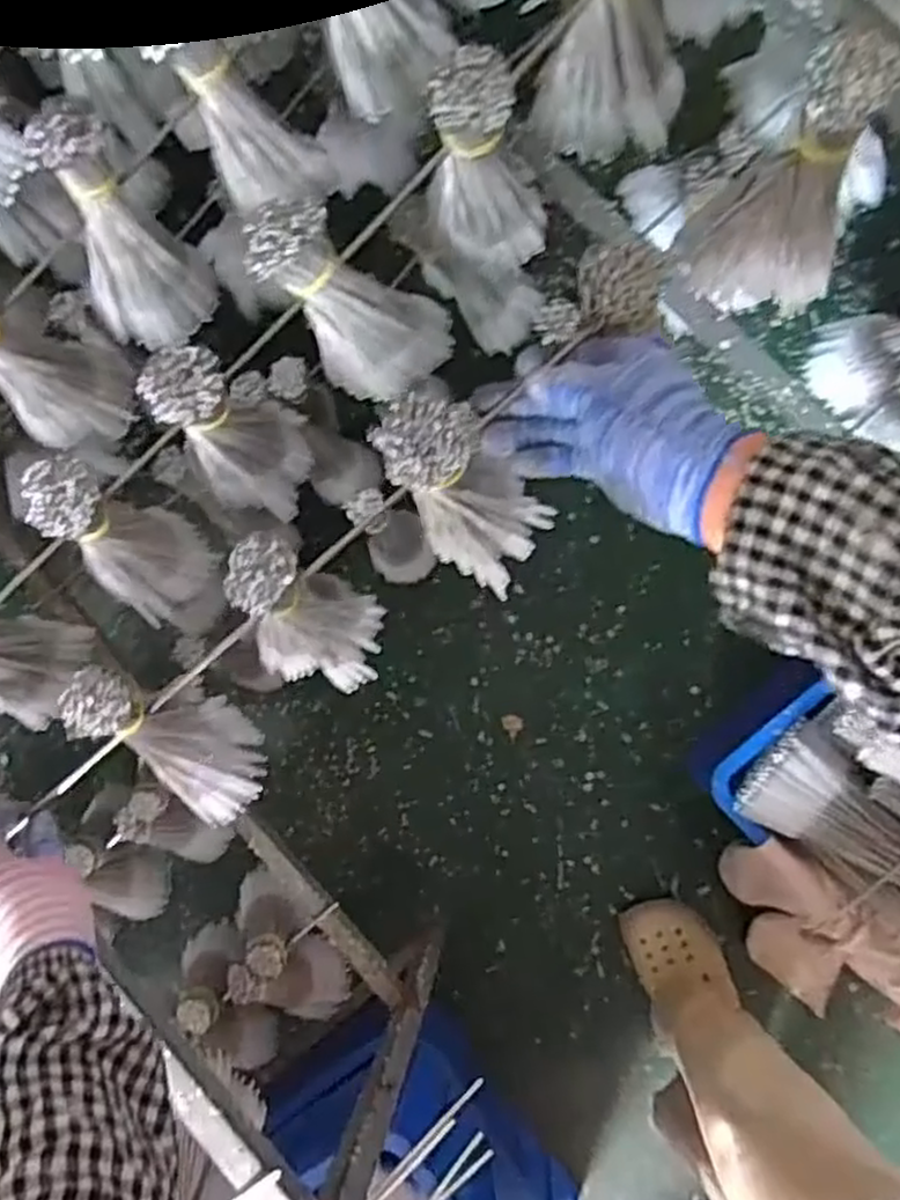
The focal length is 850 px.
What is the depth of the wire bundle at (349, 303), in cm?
58.0
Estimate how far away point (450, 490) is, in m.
0.52
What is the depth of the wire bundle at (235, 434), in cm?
60.3
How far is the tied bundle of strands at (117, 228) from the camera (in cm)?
58.7
